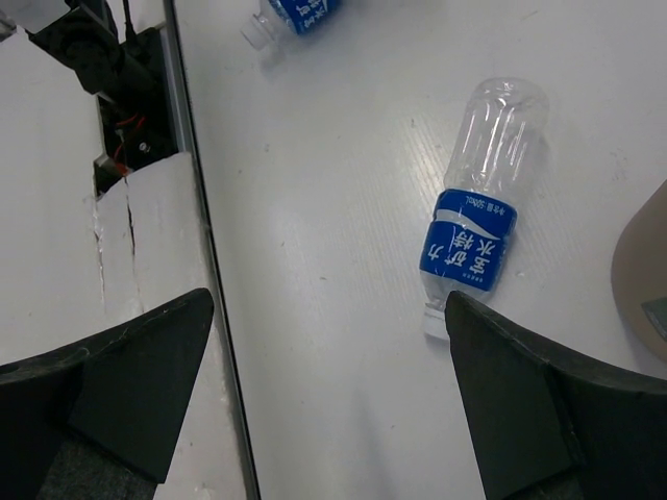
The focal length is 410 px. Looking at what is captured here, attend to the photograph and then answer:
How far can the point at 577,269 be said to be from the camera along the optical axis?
33.1 centimetres

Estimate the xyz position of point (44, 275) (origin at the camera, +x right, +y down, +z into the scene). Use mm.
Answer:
(-384, 37, 520)

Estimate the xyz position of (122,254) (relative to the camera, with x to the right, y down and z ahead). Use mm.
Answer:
(-260, 9, 480)

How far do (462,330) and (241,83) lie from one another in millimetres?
450

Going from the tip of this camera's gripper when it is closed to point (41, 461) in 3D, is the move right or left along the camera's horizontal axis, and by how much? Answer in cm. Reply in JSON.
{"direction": "left", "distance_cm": 4.5}

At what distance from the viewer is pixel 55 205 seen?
1.777 ft

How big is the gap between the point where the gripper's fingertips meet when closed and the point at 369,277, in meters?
0.237

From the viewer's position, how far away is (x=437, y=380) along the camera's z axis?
13.57 inches

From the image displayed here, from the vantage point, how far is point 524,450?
0.085 m

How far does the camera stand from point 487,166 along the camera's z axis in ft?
1.042

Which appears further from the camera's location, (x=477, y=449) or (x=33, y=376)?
(x=477, y=449)

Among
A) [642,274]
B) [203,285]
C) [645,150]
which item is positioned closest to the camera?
[642,274]

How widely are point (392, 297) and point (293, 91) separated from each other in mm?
259

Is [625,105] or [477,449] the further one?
[625,105]

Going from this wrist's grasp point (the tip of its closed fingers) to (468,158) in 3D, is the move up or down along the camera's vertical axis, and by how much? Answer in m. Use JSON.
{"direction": "up", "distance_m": 0.089}

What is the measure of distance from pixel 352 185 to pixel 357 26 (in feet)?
0.624

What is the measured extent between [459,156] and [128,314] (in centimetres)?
38.7

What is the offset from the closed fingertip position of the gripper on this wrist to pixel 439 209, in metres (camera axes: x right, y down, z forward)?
(0.082, -0.049, 0.176)

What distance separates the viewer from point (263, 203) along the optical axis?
43.9 cm

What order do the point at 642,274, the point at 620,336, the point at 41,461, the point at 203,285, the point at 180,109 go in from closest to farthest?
the point at 41,461
the point at 642,274
the point at 620,336
the point at 203,285
the point at 180,109

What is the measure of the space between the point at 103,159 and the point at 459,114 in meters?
0.448

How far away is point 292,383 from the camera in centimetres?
38.3

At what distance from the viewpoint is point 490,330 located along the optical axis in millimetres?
104

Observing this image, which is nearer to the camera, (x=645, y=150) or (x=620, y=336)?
(x=620, y=336)

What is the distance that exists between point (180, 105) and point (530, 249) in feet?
1.414

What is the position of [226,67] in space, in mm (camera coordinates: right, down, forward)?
(-143, -222, 501)

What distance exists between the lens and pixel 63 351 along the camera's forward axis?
89 mm
